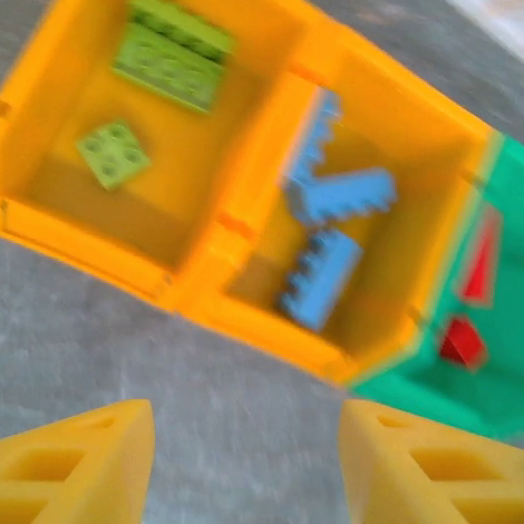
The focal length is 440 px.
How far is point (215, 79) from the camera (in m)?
0.28
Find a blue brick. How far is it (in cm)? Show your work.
Position in the image: (328, 262)
Edge pixels: (296, 320), (342, 233)
Size in pixels = √((342 - 296)² + (320 - 233)²) = 98 px
Real size ≈ 6.4 cm
Distance from the camera = focal length × real size / size in pixels = 440 × 6.4 / 98 = 28.7 cm
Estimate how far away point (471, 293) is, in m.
0.28
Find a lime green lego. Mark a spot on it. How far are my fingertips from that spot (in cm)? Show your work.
Where the fingertips would meet: pixel (245, 419), depth ≈ 9.4 cm
Lime green lego: pixel (113, 153), depth ≈ 25.6 cm
Forward = object depth - fingertip depth = 25.6 - 9.4 = 16.2 cm
Right of the fingertips ≈ -7.5 cm
Down from the fingertips ≈ -9.6 cm
Straight-line distance = √(forward² + right² + down²) = √(16.2² + (-7.5)² + (-9.6)²) = 20.3 cm
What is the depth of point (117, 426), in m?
0.08
